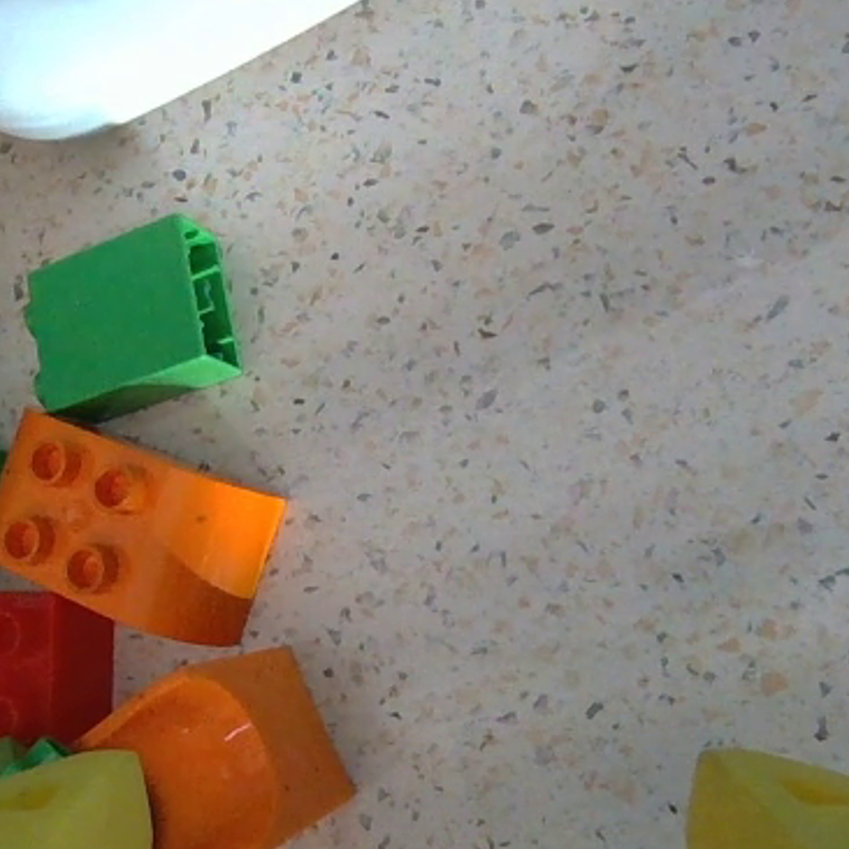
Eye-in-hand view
Q: To set a cup down as far from the green brick at pixel x=128, y=316 as possible, which side of the image should it go on, left or right?
A: Right.
Q: If the curved orange lego at pixel x=242, y=764 were shoved to the right across the picture, would it head toward the middle or the edge?
A: The middle.
Q: If the image were cropped to keep only x < width / 2, would the green brick at pixel x=128, y=316 be cut out?
A: No.
